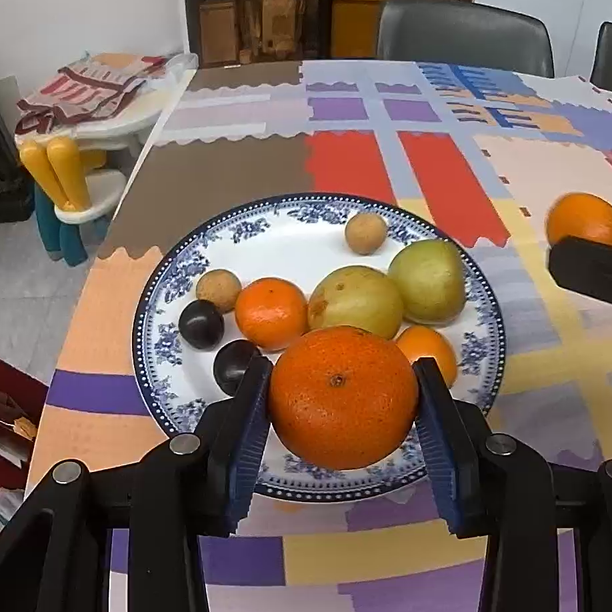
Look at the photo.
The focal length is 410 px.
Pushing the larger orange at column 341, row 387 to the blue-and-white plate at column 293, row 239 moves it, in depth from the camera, farther
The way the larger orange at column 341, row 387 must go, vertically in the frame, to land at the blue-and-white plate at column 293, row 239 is up.
